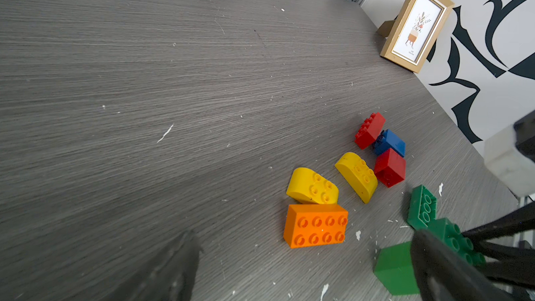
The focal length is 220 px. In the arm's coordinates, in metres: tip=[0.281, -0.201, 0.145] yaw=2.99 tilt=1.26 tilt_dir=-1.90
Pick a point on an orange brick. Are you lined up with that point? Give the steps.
Orange brick: pixel (316, 223)
Going straight down, the gripper lands at: (224, 288)
Error right in the picture ≈ 0.071 m
Error up in the picture ≈ 0.049 m
Picture right, in the arm's axes = (cos(yaw), sin(yaw)) = (cos(2.99), sin(2.99)) = (-0.989, 0.151)
Picture up, in the arm's axes = (-sin(yaw), cos(yaw)) = (-0.151, -0.989)
Move = error right × picture right + error up × picture up = 0.071 × (-0.989, 0.151) + 0.049 × (-0.151, -0.989) = (-0.078, -0.038) m
New position = tip + move = (0.281, -0.201) + (-0.078, -0.038) = (0.203, -0.239) m
Distance to move = √((-0.078)² + (-0.038)²) = 0.087 m
Lined up (within 0.02 m)? 0.087 ≥ 0.02, so no
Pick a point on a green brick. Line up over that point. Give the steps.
Green brick: pixel (393, 267)
Going straight down, the gripper lands at: (224, 288)
Error right in the picture ≈ 0.164 m
Error up in the picture ≈ 0.022 m
Picture right, in the arm's axes = (cos(yaw), sin(yaw)) = (cos(2.99), sin(2.99)) = (-0.989, 0.151)
Picture up, in the arm's axes = (-sin(yaw), cos(yaw)) = (-0.151, -0.989)
Move = error right × picture right + error up × picture up = 0.164 × (-0.989, 0.151) + 0.022 × (-0.151, -0.989) = (-0.166, 0.003) m
New position = tip + move = (0.281, -0.201) + (-0.166, 0.003) = (0.115, -0.198) m
Distance to move = √((-0.166)² + 0.003²) = 0.166 m
Already lined up (within 0.02 m)? 0.166 ≥ 0.02, so no
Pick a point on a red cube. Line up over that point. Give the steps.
Red cube: pixel (391, 163)
Going straight down, the gripper lands at: (224, 288)
Error right in the picture ≈ 0.203 m
Error up in the picture ≈ 0.148 m
Picture right, in the arm's axes = (cos(yaw), sin(yaw)) = (cos(2.99), sin(2.99)) = (-0.989, 0.151)
Picture up, in the arm's axes = (-sin(yaw), cos(yaw)) = (-0.151, -0.989)
Move = error right × picture right + error up × picture up = 0.203 × (-0.989, 0.151) + 0.148 × (-0.151, -0.989) = (-0.223, -0.116) m
New position = tip + move = (0.281, -0.201) + (-0.223, -0.116) = (0.058, -0.317) m
Distance to move = √((-0.223)² + (-0.116)²) = 0.251 m
Already lined up (within 0.02 m)? 0.251 ≥ 0.02, so no
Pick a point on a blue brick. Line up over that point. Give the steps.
Blue brick: pixel (389, 141)
Going straight down, the gripper lands at: (224, 288)
Error right in the picture ≈ 0.210 m
Error up in the picture ≈ 0.188 m
Picture right, in the arm's axes = (cos(yaw), sin(yaw)) = (cos(2.99), sin(2.99)) = (-0.989, 0.151)
Picture up, in the arm's axes = (-sin(yaw), cos(yaw)) = (-0.151, -0.989)
Move = error right × picture right + error up × picture up = 0.210 × (-0.989, 0.151) + 0.188 × (-0.151, -0.989) = (-0.236, -0.154) m
New position = tip + move = (0.281, -0.201) + (-0.236, -0.154) = (0.045, -0.355) m
Distance to move = √((-0.236)² + (-0.154)²) = 0.282 m
Already lined up (within 0.02 m)? 0.282 ≥ 0.02, so no
